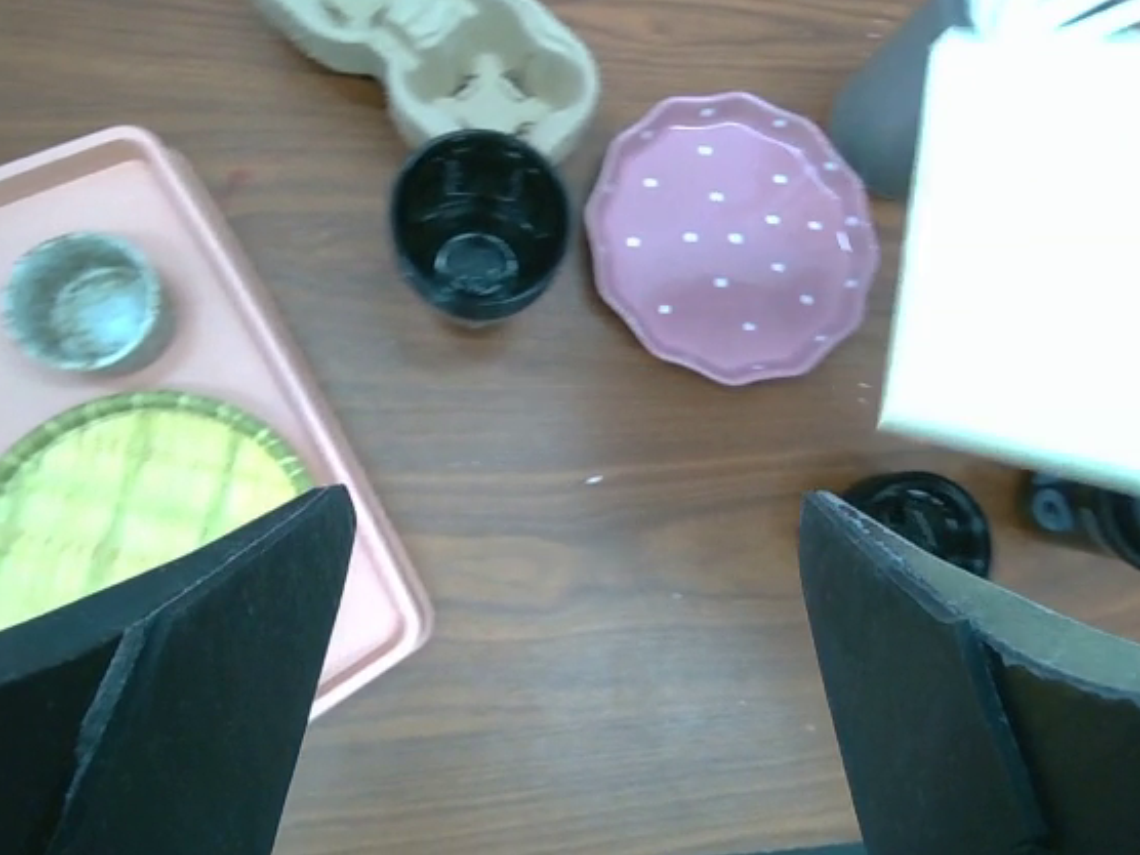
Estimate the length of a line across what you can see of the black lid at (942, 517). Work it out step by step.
Real size ~ 8.0 cm
Edge pixels: (867, 480), (990, 541)
Apparent size = sqrt((990 - 867)**2 + (541 - 480)**2) = 137 px
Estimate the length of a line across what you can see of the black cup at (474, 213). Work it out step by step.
Real size ~ 9.2 cm
Edge pixels: (437, 138), (523, 308)
Apparent size = sqrt((523 - 437)**2 + (308 - 138)**2) = 191 px
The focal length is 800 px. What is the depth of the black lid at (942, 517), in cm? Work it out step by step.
Depth = focal length * real size / apparent size = 800 * 8.0 / 137 = 46.7 cm
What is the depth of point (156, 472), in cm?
41.9
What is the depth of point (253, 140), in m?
0.488
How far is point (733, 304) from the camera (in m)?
0.527
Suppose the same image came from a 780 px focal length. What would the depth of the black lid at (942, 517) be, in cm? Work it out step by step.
Depth = focal length * real size / apparent size = 780 * 8.0 / 137 = 45.5 cm
